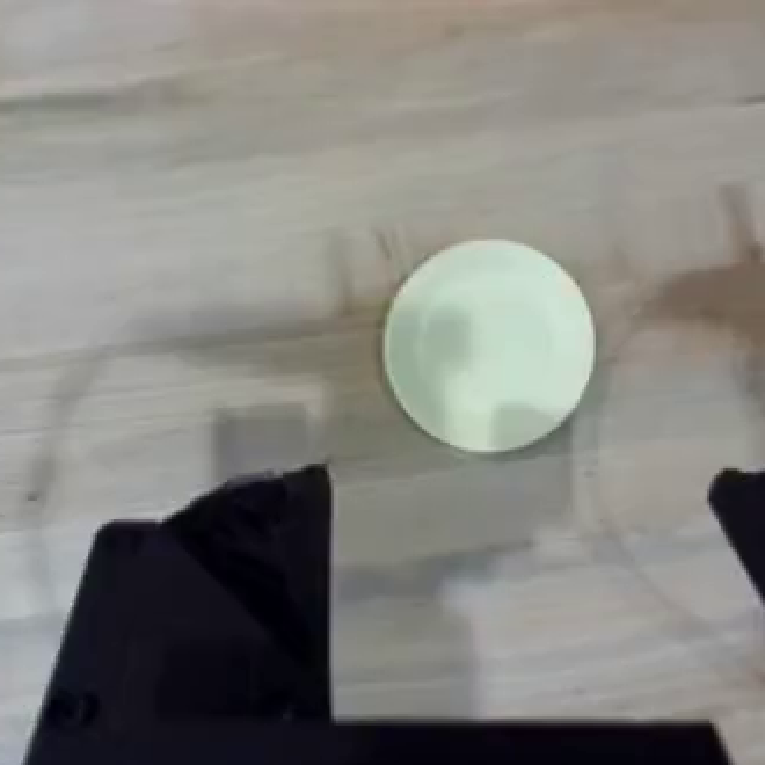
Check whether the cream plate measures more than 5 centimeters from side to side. yes
